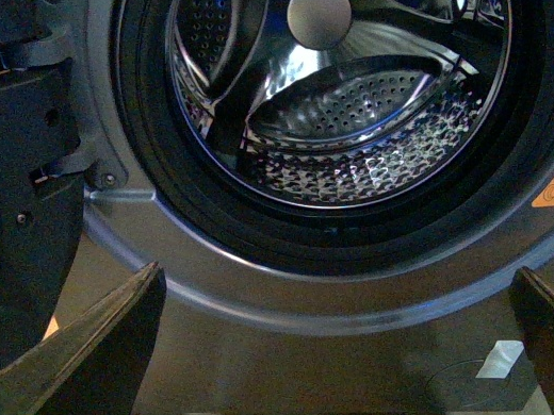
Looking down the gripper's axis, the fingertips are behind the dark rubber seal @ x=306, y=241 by 12 in.
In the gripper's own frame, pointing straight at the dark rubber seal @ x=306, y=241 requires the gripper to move down.
